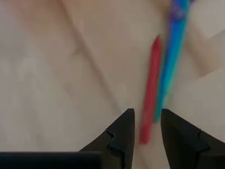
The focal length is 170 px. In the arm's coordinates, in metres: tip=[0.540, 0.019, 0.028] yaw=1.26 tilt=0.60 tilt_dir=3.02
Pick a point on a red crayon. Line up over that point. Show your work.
Red crayon: pixel (148, 89)
Going straight down, the gripper lands at: (150, 117)
Gap right in the picture ~ -0.001 m
Gap up in the picture ~ 0.022 m
Picture right, in the arm's axes = (cos(yaw), sin(yaw)) = (cos(1.26), sin(1.26)) = (0.306, 0.952)
Picture up, in the arm's axes = (-sin(yaw), cos(yaw)) = (-0.952, 0.306)
Move = gap right * picture right + gap up * picture up = -0.001 * (0.306, 0.952) + 0.022 * (-0.952, 0.306) = (-0.021, 0.006) m
New position = tip + move = (0.540, 0.019) + (-0.021, 0.006) = (0.519, 0.025) m
Distance to move = sqrt((-0.021)**2 + 0.006**2) = 0.022 m
Already lined up (within 0.02 m)? 0.022 >= 0.02, so no
